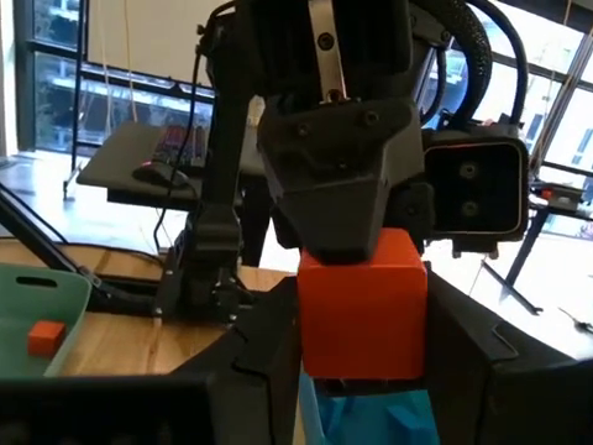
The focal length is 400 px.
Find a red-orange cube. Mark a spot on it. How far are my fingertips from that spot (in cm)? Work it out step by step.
Where the fingertips would meet: pixel (355, 292), depth: about 10.9 cm
Red-orange cube: pixel (46, 334), depth: about 46.9 cm
Ahead = object depth - fingertip depth = 46.9 - 10.9 = 36.0 cm
Right of the fingertips: about -32.9 cm
Down from the fingertips: about 11.2 cm
Distance = sqrt(ahead^2 + right^2 + down^2) = sqrt(36.0^2 + (-32.9)^2 + 11.2^2) = 50.0 cm
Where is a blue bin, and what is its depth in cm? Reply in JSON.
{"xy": [373, 419], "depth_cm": 51.7}
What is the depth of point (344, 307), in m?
0.093
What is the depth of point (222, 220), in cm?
56.9
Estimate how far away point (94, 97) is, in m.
3.180
